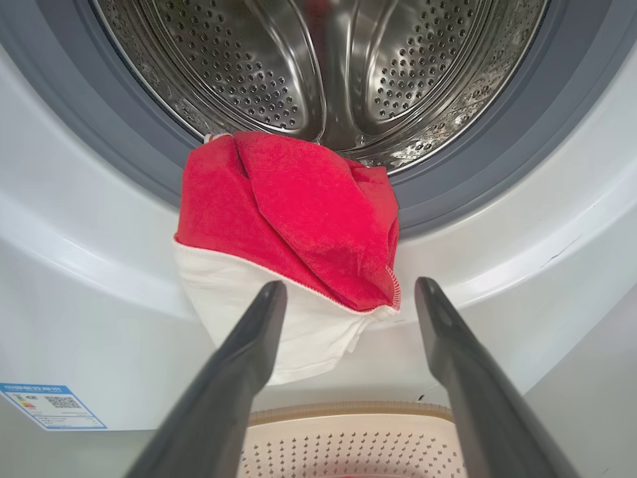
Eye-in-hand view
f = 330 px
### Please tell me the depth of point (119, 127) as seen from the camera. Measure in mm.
224

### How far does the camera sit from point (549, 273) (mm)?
230

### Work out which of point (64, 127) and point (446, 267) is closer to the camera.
point (64, 127)

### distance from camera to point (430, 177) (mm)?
245

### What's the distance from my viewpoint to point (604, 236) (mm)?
206

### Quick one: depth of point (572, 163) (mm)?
197

